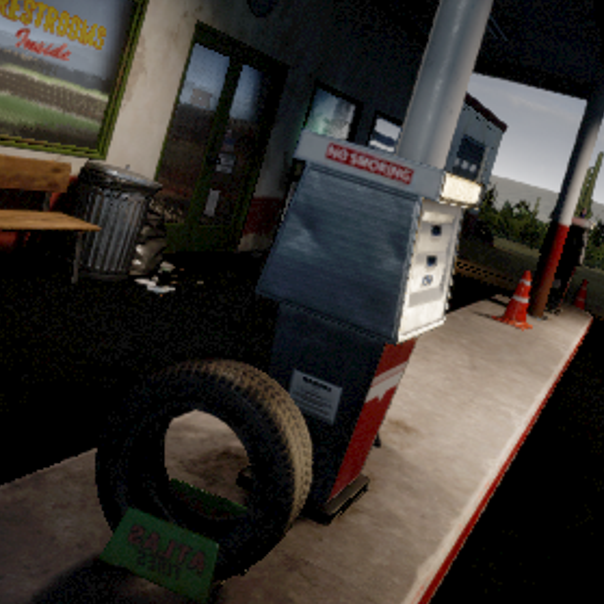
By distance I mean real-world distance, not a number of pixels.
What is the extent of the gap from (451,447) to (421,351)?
1999 millimetres

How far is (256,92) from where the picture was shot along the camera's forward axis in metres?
8.74

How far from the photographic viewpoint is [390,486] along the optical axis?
11.4ft

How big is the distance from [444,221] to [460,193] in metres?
0.20

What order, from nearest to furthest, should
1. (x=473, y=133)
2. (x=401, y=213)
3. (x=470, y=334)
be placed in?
(x=401, y=213) < (x=470, y=334) < (x=473, y=133)

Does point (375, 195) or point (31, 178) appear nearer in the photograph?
point (375, 195)

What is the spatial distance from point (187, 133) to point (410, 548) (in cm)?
600

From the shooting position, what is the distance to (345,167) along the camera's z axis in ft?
8.96

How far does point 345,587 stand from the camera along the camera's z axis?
2648mm

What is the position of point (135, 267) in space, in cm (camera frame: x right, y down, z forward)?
(-152, -36, 705)

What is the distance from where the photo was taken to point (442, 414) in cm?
465

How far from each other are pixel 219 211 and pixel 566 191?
465cm

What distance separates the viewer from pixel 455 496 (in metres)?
3.52

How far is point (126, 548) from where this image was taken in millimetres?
2432

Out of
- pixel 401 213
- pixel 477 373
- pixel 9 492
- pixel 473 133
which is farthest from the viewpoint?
pixel 473 133

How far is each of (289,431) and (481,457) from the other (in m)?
2.15

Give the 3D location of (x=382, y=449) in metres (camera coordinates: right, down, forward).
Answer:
(0.46, 0.79, 3.89)

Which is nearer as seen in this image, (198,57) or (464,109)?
(198,57)

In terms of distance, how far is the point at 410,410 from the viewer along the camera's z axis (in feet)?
15.0

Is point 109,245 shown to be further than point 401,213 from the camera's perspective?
Yes

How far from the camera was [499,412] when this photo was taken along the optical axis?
4.97 m

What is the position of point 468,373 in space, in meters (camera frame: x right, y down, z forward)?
(1.41, 0.60, 5.78)

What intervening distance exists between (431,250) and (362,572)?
4.20 feet
